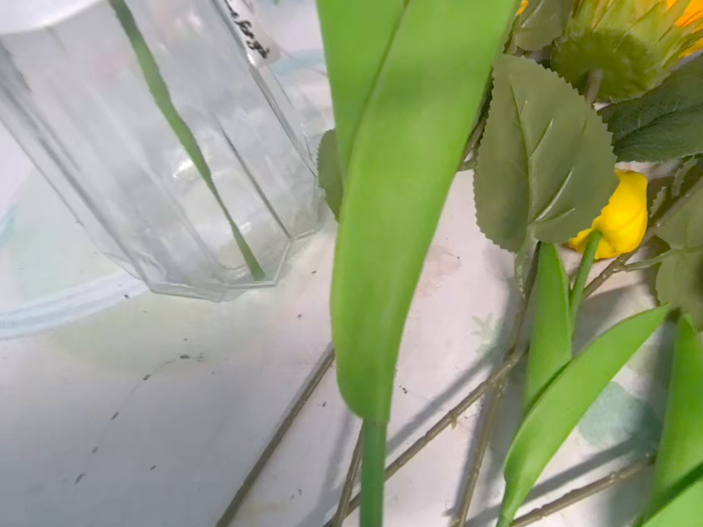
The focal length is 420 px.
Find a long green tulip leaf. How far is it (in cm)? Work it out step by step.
Location: (563, 404)
Edges: (506, 482), (635, 315)
Size in pixels = sqrt((635 - 506)^2 + (482 - 315)^2) = 211 px
True size ≈ 8.6 cm
Distance from the camera = focal length * true size / size in pixels = 420 * 8.6 / 211 = 17.1 cm
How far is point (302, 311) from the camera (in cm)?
21.2
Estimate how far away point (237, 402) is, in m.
0.201
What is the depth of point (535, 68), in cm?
15.9
